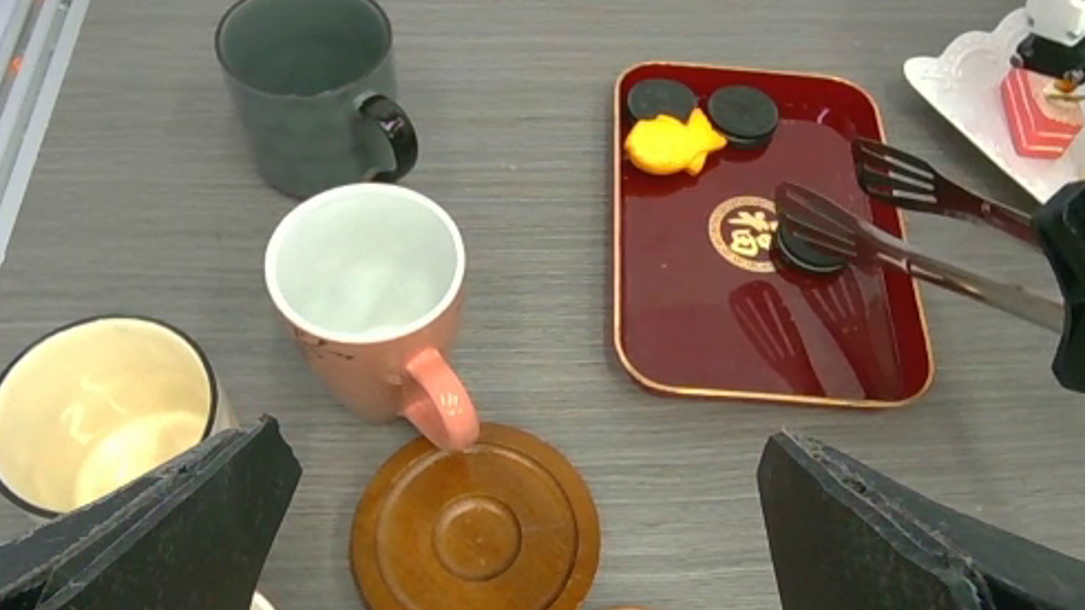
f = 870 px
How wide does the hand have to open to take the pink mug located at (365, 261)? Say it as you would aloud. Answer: Three inches
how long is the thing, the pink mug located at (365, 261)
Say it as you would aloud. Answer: Four inches
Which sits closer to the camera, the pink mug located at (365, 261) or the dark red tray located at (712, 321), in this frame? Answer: The pink mug
